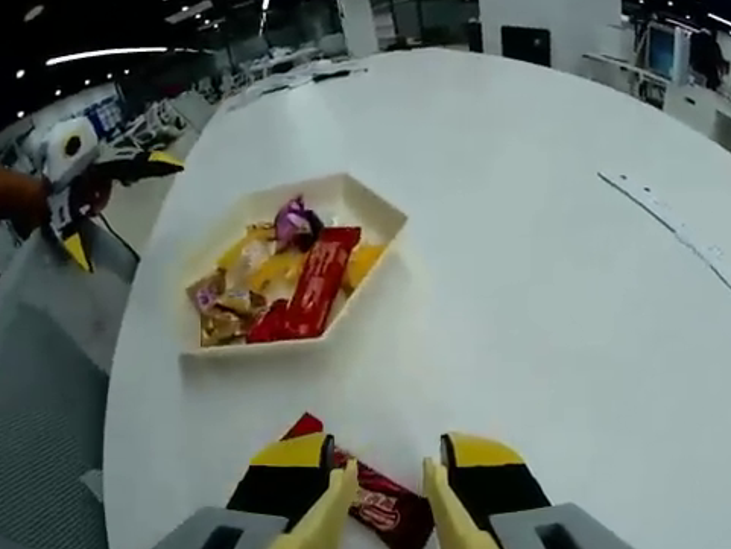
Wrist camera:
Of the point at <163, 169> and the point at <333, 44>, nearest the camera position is the point at <163, 169>.
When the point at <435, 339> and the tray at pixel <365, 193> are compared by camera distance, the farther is the tray at pixel <365, 193>.
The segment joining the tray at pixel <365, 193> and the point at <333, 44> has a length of 243.4 in.
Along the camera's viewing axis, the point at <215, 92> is 195.4 in out.
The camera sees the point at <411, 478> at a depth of 5.5 in.
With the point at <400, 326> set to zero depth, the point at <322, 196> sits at 4.4 in.
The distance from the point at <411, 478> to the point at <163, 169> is 15.8 in.
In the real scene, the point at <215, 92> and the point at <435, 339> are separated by 261.9 in, point to point.
